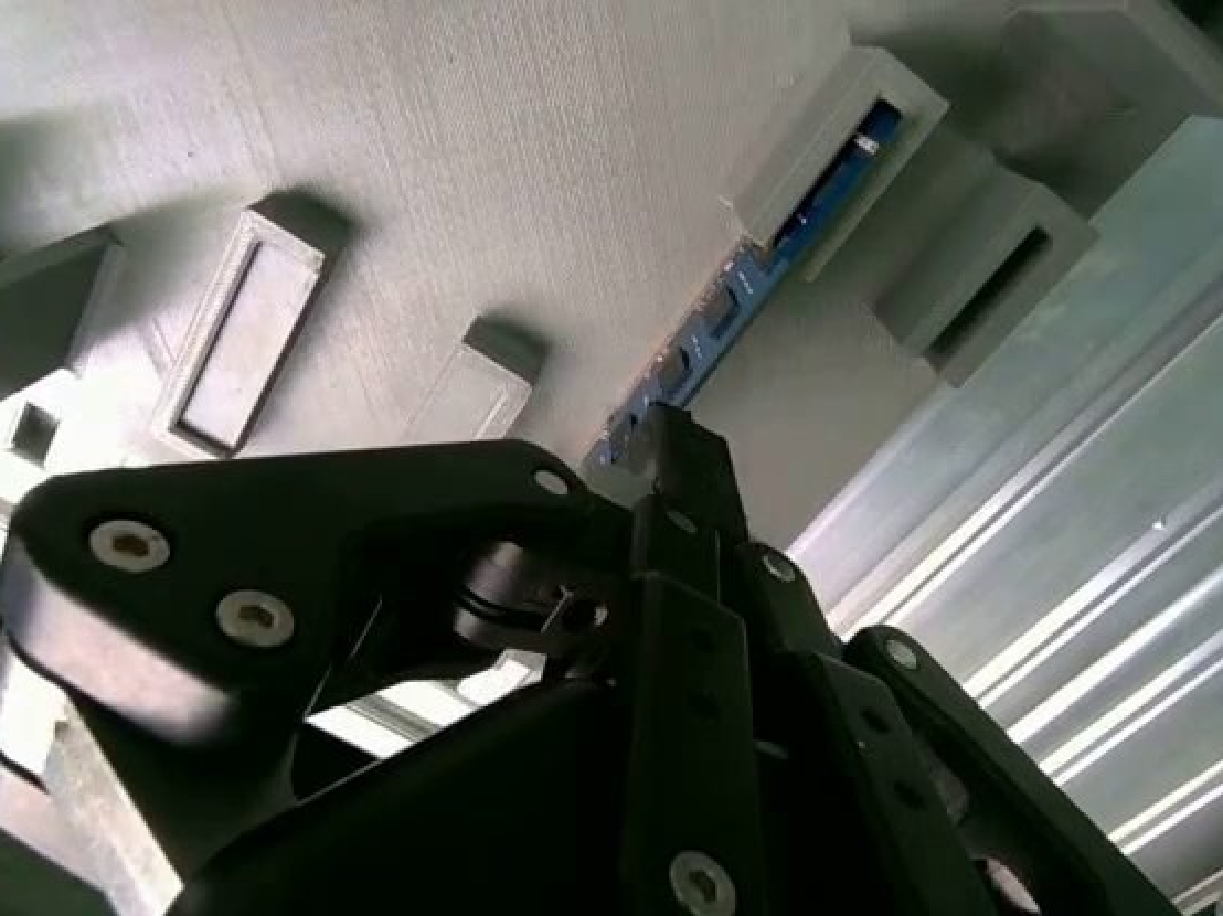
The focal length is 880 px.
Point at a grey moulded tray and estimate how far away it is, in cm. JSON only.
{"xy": [285, 248], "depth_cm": 16.6}
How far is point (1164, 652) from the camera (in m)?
0.229
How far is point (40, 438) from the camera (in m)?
0.212
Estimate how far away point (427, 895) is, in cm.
6.3
